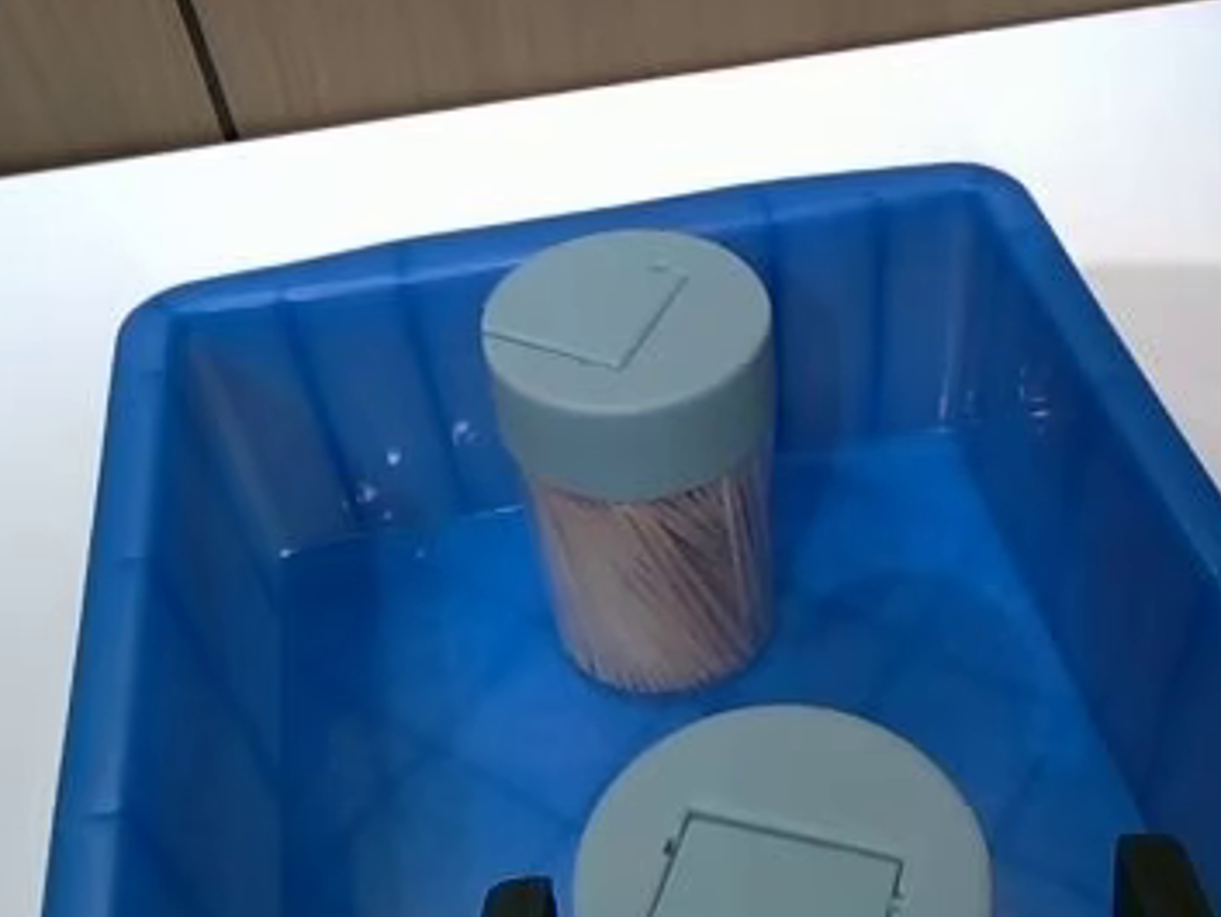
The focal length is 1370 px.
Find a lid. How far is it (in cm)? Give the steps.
Location: (624, 337)
Edge pixels: (492, 392), (770, 337)
Size in pixels = sqrt((770 - 492)^2 + (392 - 337)^2) = 283 px
Actual size ≈ 4.5 cm
Depth = focal length * actual size / size in pixels = 1370 * 4.5 / 283 = 21.8 cm
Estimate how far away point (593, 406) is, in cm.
21.1
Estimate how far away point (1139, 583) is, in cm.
23.0
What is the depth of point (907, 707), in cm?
26.7
